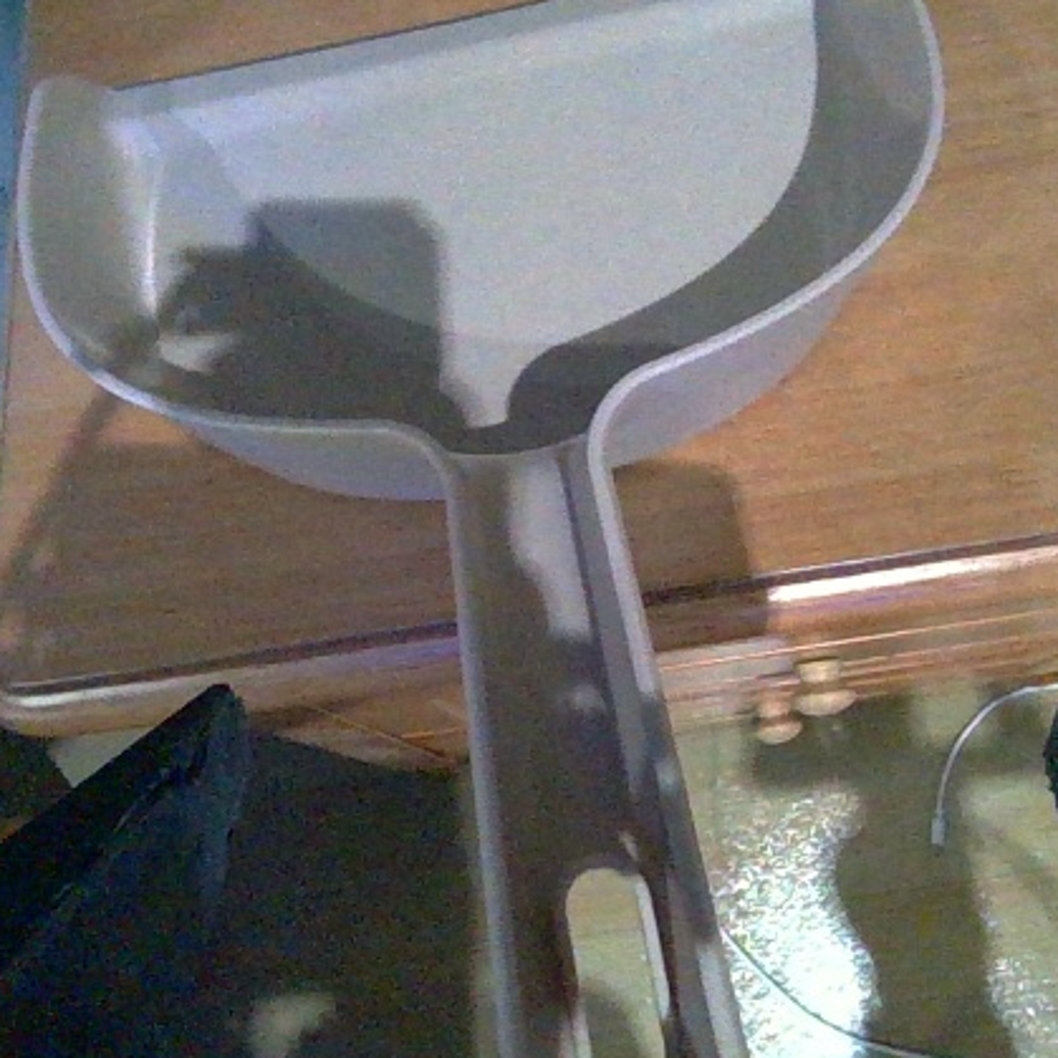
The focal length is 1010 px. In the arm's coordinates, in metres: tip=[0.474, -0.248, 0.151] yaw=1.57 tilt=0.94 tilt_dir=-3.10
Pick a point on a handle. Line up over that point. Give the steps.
Handle: pixel (559, 731)
Where the gripper would land: (626, 809)
Error right in the image ≈ -0.010 m
Error up in the image ≈ 0.013 m
Image right, in the arm's axes = (cos(yaw), sin(yaw)) = (cos(1.57), sin(1.57)) = (0.001, 1.000)
Image up, in the arm's axes = (-sin(yaw), cos(yaw)) = (-1.000, 0.001)
Move = error right × image right + error up × image up = -0.010 × (0.001, 1.000) + 0.013 × (-1.000, 0.001) = (-0.013, -0.010) m
New position = tip + move = (0.474, -0.248) + (-0.013, -0.010) = (0.461, -0.258) m
Distance to move = √((-0.013)² + (-0.010)²) = 0.016 m
Lined up to begin with (within 0.02 m)? 0.016 < 0.02, so yes
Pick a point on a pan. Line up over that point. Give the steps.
Pan: pixel (508, 178)
Where the gripper would land: (626, 809)
Error right in the image ≈ -0.029 m
Error up in the image ≈ 0.179 m
Image right, in the arm's axes = (cos(yaw), sin(yaw)) = (cos(1.57), sin(1.57)) = (0.001, 1.000)
Image up, in the arm's axes = (-sin(yaw), cos(yaw)) = (-1.000, 0.001)
Move = error right × image right + error up × image up = -0.029 × (0.001, 1.000) + 0.179 × (-1.000, 0.001) = (-0.179, -0.029) m
New position = tip + move = (0.474, -0.248) + (-0.179, -0.029) = (0.295, -0.277) m
Distance to move = √((-0.179)² + (-0.029)²) = 0.181 m
Lined up to begin with (within 0.02 m)? 0.181 ≥ 0.02, so no
